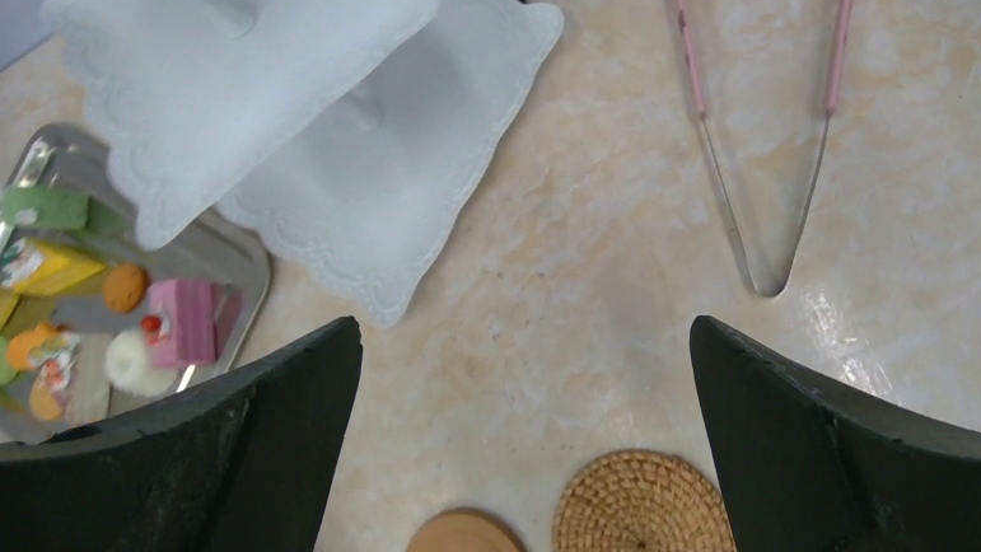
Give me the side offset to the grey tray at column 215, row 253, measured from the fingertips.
left 263mm
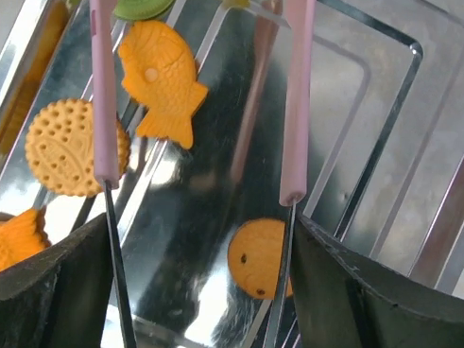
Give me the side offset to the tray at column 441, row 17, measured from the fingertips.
right 128mm
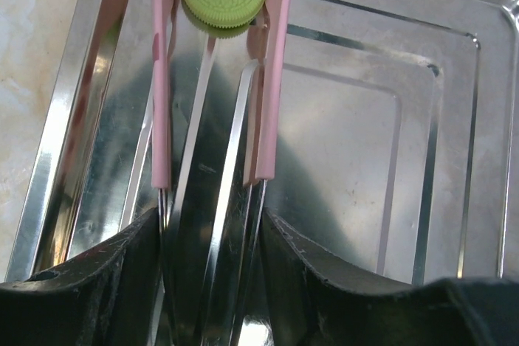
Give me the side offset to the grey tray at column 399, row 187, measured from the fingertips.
right 99mm
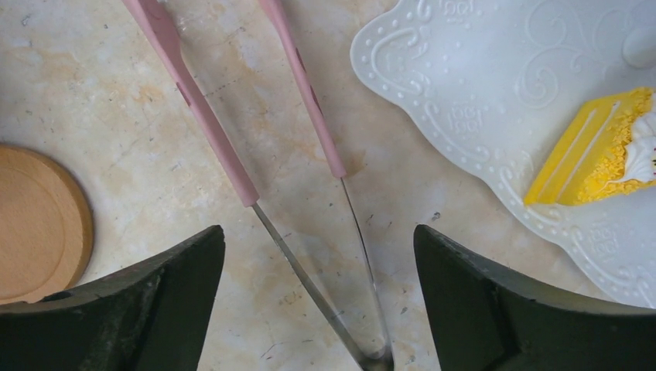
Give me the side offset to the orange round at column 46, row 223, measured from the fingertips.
left 143mm
